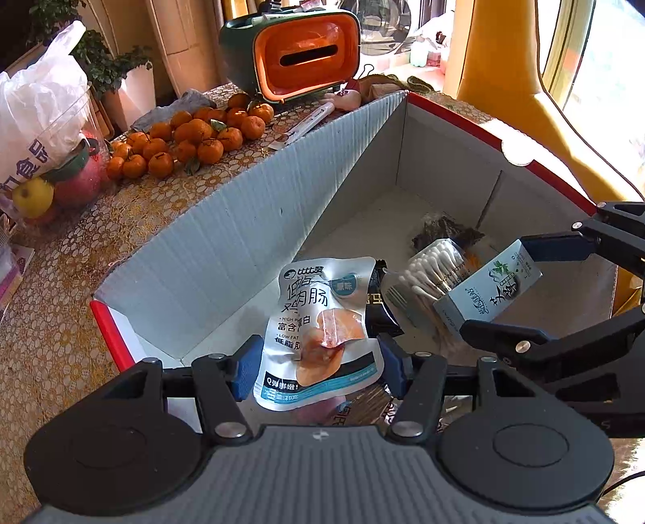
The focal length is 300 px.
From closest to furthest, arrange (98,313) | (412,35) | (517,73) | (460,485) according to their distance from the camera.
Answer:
1. (460,485)
2. (98,313)
3. (517,73)
4. (412,35)

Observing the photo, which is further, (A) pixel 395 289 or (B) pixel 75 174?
(B) pixel 75 174

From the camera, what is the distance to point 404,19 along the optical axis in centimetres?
133.8

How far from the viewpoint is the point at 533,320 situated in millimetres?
212

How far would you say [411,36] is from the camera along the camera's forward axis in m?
1.581

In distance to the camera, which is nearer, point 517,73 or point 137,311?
point 137,311

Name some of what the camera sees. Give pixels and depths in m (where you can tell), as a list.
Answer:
- sausage pouch [319,323]: 0.163 m
- box [250,210]: 0.182 m
- tabletop [61,323]

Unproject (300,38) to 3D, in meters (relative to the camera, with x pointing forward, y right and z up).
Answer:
(0.333, -0.027, 0.321)

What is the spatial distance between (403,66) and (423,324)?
223.6 cm

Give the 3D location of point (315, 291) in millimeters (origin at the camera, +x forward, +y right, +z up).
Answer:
(180, -3, -14)

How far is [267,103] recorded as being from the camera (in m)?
0.386

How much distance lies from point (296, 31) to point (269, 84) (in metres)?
0.090

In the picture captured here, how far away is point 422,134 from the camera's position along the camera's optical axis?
236 mm

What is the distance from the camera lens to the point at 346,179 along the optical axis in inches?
9.42

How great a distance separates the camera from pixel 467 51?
1.524 ft

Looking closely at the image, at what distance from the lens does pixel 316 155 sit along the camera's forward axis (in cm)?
19.6

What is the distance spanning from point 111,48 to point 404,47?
1.810 m

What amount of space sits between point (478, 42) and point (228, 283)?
0.649m
